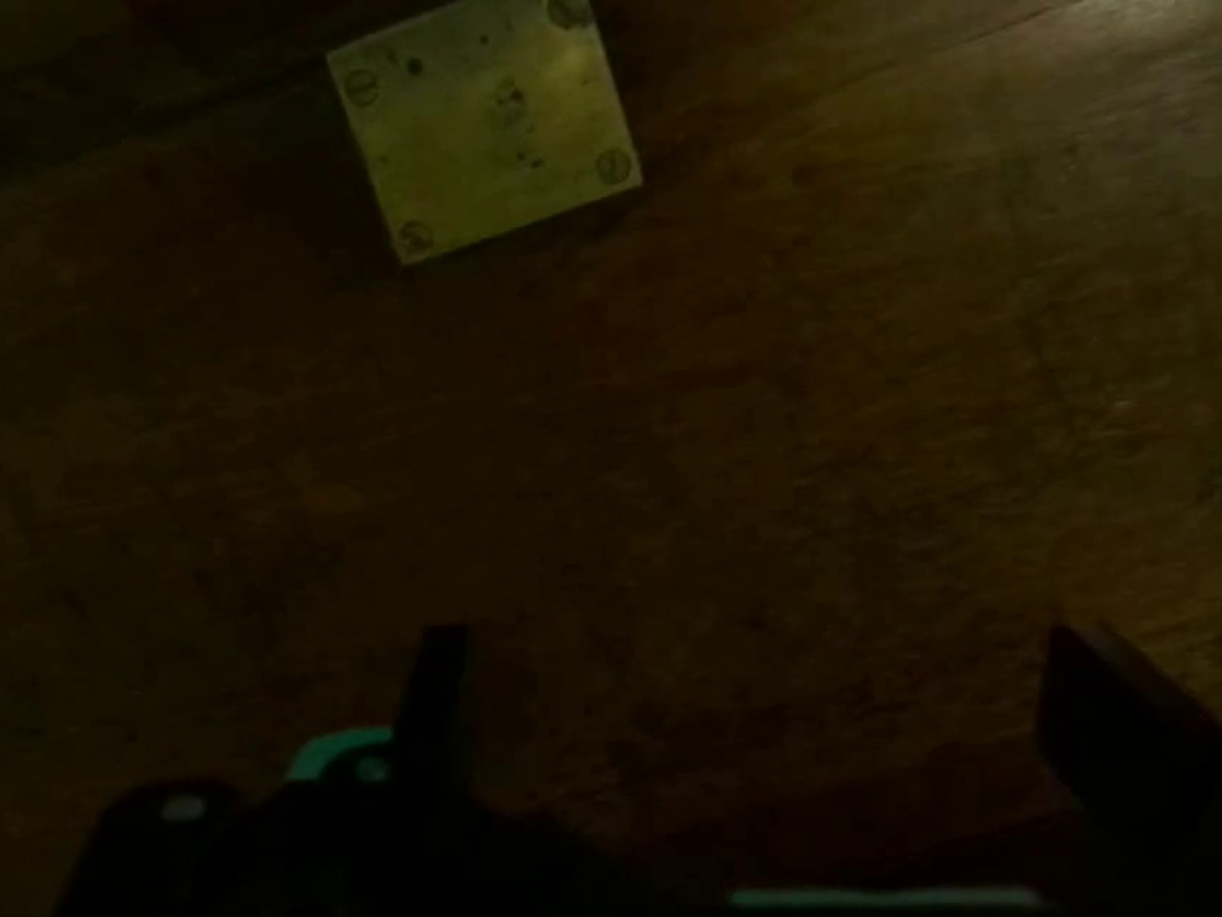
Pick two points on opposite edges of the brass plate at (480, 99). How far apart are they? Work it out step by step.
Real size ≈ 7.7 cm
Edge pixels: (365, 157), (609, 72)
Apparent size = sqrt((609 - 365)^2 + (157 - 72)^2) = 258 px
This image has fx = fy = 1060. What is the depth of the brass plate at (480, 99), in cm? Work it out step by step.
Distance = focal length * real size / apparent size = 1060 * 7.7 / 258 = 31.6 cm
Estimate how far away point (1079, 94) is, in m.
0.313
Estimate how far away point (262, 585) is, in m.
0.368
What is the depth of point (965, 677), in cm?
37.4
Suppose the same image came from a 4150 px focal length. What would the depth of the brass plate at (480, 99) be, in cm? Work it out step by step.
Distance = focal length * real size / apparent size = 4150 * 7.7 / 258 = 123.9 cm
